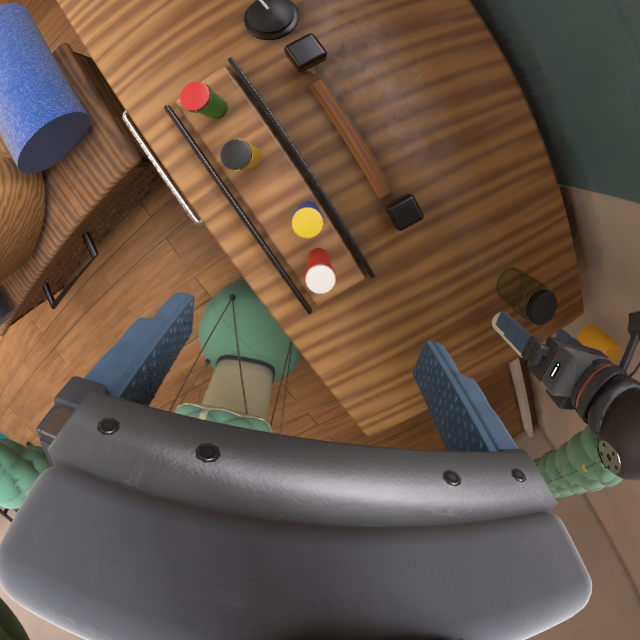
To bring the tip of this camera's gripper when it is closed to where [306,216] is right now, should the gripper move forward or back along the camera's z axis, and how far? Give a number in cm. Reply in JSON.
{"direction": "forward", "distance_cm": 32.9}

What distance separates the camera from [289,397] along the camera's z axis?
6.285 ft

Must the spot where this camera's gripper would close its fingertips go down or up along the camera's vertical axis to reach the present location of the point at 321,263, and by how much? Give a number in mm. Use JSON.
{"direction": "up", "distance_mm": 100}

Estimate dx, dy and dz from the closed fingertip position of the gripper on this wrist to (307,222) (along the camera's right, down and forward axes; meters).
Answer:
(-0.014, -0.157, 0.333)

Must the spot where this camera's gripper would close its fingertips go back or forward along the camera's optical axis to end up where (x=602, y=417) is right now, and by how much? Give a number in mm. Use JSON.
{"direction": "forward", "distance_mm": 64}

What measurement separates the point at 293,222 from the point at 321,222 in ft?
0.140

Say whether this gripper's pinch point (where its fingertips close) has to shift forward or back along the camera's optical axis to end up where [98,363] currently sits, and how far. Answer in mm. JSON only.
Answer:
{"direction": "back", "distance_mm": 69}

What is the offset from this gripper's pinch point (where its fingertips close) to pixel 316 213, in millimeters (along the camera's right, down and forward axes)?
(-1, -169, 327)

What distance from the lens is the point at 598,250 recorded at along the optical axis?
700 millimetres

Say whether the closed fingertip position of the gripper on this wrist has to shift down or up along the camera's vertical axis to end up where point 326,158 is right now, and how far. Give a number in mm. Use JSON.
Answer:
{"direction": "up", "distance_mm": 322}

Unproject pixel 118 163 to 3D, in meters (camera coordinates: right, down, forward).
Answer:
(-0.618, -0.480, 0.795)

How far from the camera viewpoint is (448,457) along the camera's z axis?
67 mm

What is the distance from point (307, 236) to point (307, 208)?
4.4 centimetres

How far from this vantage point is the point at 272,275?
2.270 feet

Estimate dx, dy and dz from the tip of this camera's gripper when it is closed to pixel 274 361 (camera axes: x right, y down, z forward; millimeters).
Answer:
(-211, 189, 1385)

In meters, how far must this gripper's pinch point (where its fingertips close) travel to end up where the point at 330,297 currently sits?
0.534

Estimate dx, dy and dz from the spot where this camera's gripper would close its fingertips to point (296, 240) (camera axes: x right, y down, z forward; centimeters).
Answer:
(-4.1, -16.3, 47.4)

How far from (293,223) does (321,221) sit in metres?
0.043

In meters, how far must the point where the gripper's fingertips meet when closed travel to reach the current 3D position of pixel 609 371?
0.302

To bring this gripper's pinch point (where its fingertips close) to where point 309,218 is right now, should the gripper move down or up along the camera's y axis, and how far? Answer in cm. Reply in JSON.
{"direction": "up", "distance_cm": 16.2}
